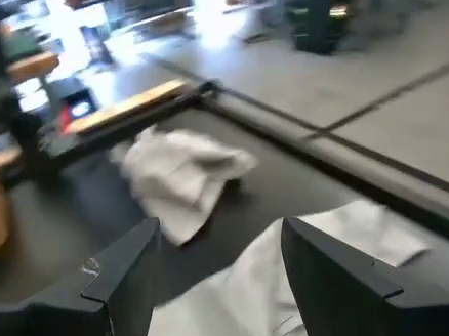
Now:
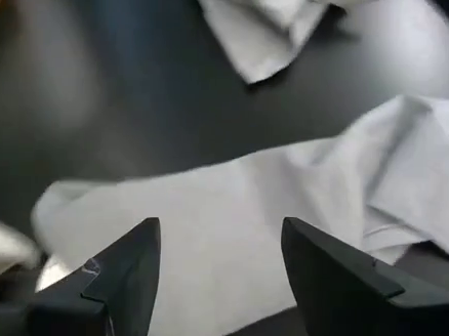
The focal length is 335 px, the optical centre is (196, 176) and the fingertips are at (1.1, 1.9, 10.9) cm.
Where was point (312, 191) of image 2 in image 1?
[227, 301]
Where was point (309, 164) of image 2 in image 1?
[222, 283]
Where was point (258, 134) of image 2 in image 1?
[191, 275]
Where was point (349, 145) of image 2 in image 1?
[244, 263]
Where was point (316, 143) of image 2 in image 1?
[228, 269]
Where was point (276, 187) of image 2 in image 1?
[205, 308]
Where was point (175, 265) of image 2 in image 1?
out of view
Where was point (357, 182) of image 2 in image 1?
[258, 287]
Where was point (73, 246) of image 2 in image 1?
out of view
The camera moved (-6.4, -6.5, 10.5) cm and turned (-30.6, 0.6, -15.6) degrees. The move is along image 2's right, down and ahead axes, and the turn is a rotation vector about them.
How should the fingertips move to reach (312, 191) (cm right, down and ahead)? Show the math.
Match in image 1: (227, 301)
Lens distortion: small
Without the rotation = (227, 301) rotated by (30.6, -0.6, 15.6) degrees = (213, 121)
Shift in x = 213 - 312 = -99 px
Pixels from centre = 213 - 196 = 17 px
Depth = (focal length * move right - pixels from centre * move ahead) / shift = (335 * (-6.4) - 17 * 10.5) / (-99) = (-2144 - 178.5) / (-99) = -2322.5 / (-99) = 23.5 cm
Right of the camera = (x - centre x) * depth / focal length = (312 - 196) * 23.5 / 335 = 8.1 cm
Down from the camera = (y - centre y) * depth / focal length = (191 - 176) * 23.5 / 335 = 1.1 cm
From the fingertips = (right, down, depth) - fingertips = (8.1, 1.1, 23.5) - (1.1, 1.9, 10.9) = (7.0, -0.8, 12.6) cm
If I closed now, would that point be between the fingertips? no
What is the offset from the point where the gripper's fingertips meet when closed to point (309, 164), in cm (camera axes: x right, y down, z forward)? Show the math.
Match in image 1: (222, 283)
Lens distortion: small
Without the rotation = (222, 283) rotated by (30.6, -0.6, 15.6) degrees = (213, 104)
Shift in x = 213 - 309 = -96 px
Pixels from centre = 213 - 196 = 17 px
Depth = (focal length * move right - pixels from centre * move ahead) / shift = (335 * (-6.4) - 17 * 10.5) / (-96) = (-2144 - 178.5) / (-96) = -2322.5 / (-96) = 24.2 cm
Right of the camera = (x - centre x) * depth / focal length = (309 - 196) * 24.2 / 335 = 8.2 cm
Down from the camera = (y - centre y) * depth / focal length = (164 - 176) * 24.2 / 335 = -0.9 cm
From the fingertips = (right, down, depth) - fingertips = (8.2, -0.9, 24.2) - (1.1, 1.9, 10.9) = (7.1, -2.8, 13.3) cm
If I closed now, would that point be between the fingertips? no
